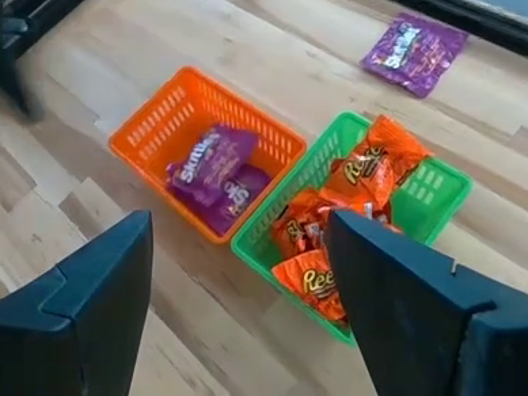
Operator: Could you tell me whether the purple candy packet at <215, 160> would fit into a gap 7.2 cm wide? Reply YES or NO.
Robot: YES
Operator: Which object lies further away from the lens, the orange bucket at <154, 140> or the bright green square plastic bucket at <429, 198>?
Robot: The farther one is the orange bucket.
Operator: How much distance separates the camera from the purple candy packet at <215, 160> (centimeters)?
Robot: It's about 41 cm away.
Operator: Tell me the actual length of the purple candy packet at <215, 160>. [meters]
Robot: Estimated 0.08 m.
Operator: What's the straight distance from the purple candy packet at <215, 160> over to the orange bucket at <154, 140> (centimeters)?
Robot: Roughly 8 cm in a straight line.
